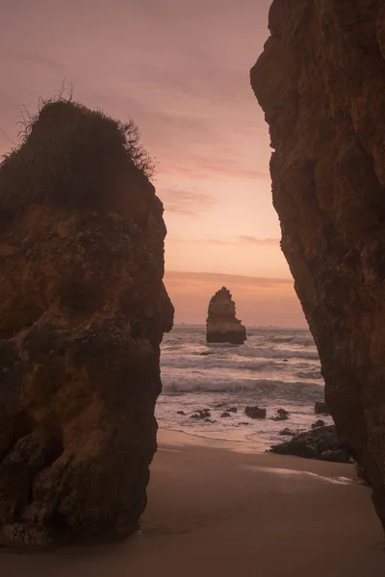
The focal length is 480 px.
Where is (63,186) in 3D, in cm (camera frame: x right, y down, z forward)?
(-180, -142, 670)

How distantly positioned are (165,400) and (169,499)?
1337cm

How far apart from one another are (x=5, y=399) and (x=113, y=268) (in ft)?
6.82

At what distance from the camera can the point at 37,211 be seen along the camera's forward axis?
6.75 meters

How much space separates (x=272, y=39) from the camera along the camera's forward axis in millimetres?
8008

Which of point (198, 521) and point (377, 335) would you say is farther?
point (198, 521)

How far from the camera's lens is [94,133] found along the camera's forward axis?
7.07 m

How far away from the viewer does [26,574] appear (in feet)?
15.0

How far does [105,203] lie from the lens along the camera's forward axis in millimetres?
6914

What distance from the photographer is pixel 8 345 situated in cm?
606

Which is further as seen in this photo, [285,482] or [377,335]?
[285,482]

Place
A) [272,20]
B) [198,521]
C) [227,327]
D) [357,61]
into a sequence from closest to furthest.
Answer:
[357,61]
[198,521]
[272,20]
[227,327]

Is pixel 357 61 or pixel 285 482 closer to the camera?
pixel 357 61

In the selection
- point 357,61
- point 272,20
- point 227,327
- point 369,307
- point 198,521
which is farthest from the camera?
point 227,327

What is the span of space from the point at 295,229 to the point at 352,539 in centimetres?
468

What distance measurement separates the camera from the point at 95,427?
5602 millimetres

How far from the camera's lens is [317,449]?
1088 centimetres

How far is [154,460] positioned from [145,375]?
4.80m

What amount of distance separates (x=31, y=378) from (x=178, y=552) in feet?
8.45

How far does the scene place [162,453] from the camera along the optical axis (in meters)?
11.1

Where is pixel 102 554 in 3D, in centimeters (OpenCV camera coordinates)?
(-95, 280, 508)

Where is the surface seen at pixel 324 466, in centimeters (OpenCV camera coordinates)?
(271, 366, 989)

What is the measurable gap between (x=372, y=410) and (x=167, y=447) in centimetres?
743
